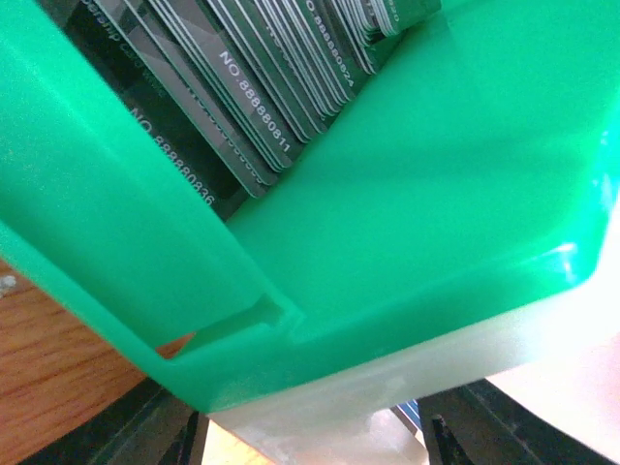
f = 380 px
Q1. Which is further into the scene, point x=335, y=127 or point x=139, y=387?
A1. point x=335, y=127

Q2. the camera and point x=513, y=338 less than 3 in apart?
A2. Yes

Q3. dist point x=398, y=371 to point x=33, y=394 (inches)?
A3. 2.8

